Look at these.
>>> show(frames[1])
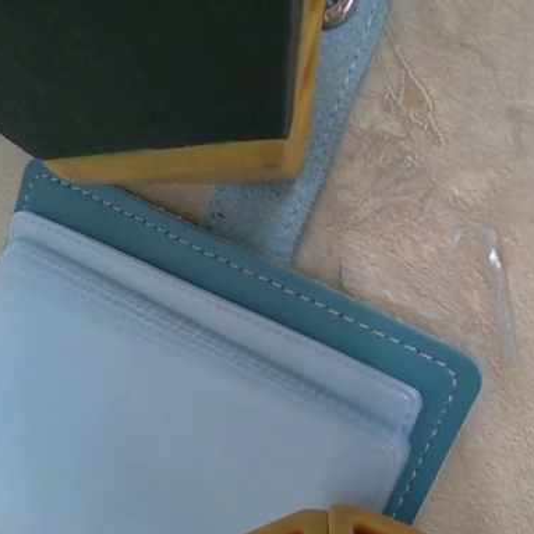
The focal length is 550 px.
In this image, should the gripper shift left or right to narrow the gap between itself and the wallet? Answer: left
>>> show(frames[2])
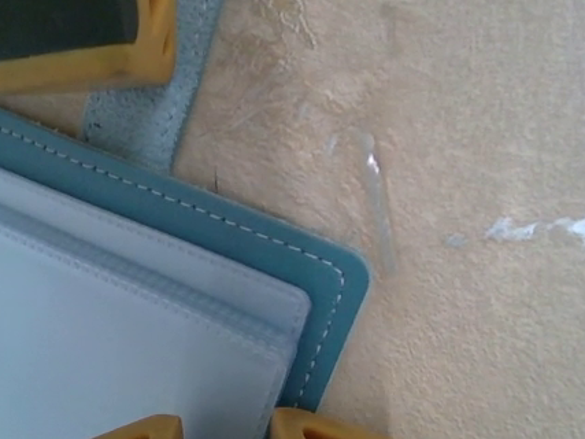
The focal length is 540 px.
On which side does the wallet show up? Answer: left
